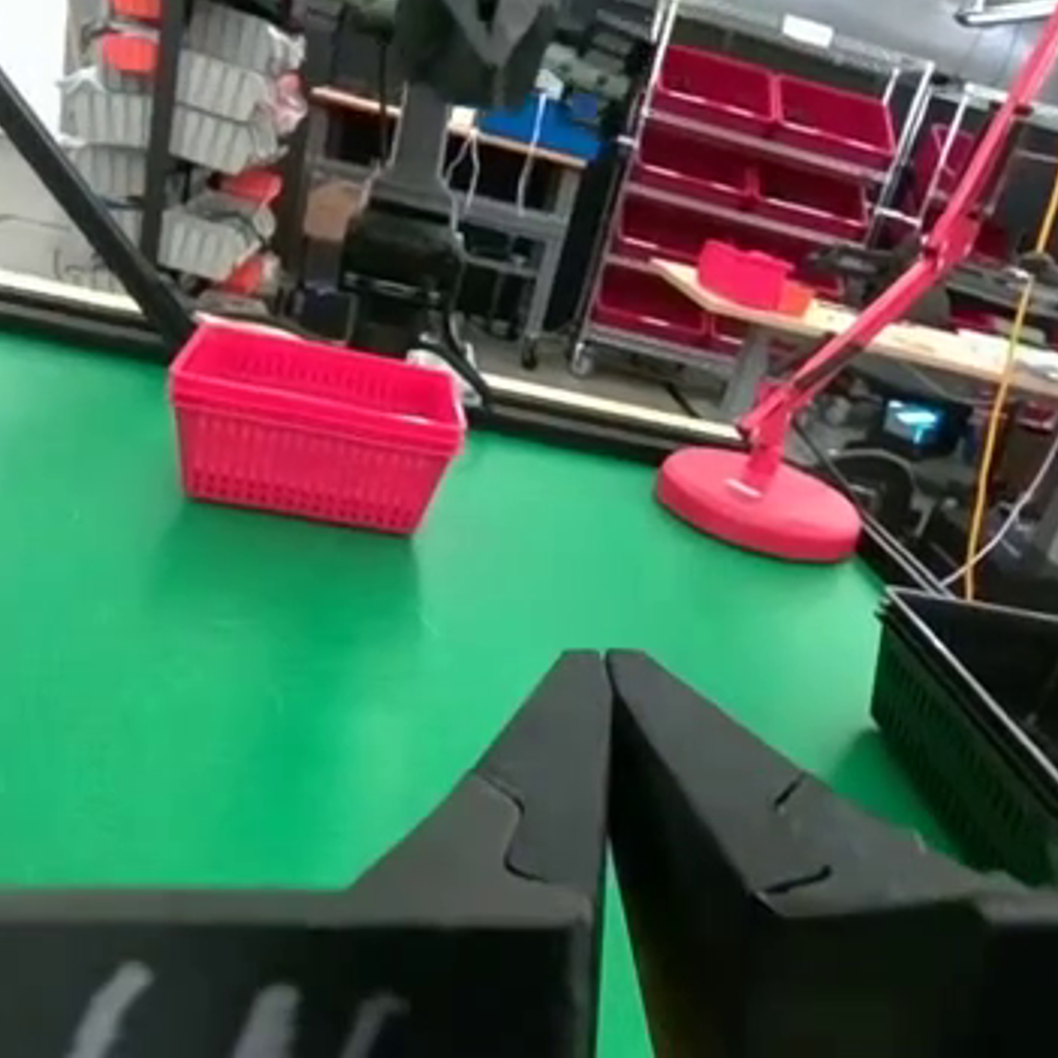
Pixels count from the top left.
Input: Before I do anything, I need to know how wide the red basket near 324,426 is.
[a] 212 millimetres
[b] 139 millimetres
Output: b
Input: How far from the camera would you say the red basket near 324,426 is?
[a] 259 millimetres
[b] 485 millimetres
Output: b
